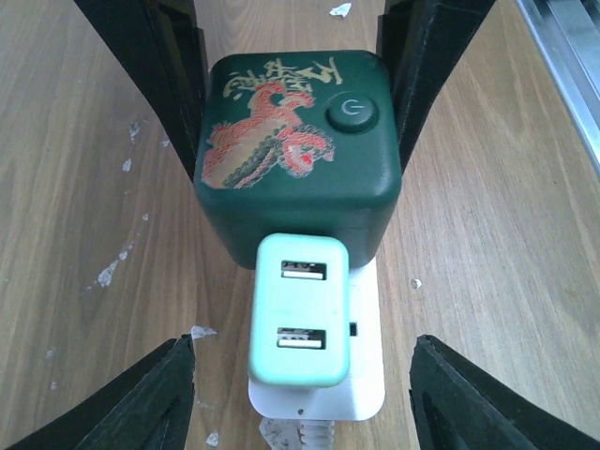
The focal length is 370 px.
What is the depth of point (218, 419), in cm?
15.4
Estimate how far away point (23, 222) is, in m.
0.202
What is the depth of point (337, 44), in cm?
24.6
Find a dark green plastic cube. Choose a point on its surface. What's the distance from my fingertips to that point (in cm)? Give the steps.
Where the fingertips would meet: pixel (301, 360), depth ≈ 9.5 cm
Dark green plastic cube: pixel (298, 158), depth ≈ 9.8 cm
Ahead = object depth - fingertip depth = 9.8 - 9.5 = 0.3 cm
Right of the fingertips ≈ -0.1 cm
Down from the fingertips ≈ -5.3 cm
Total distance = sqrt(ahead^2 + right^2 + down^2) = sqrt(0.3^2 + (-0.1)^2 + (-5.3)^2) = 5.3 cm
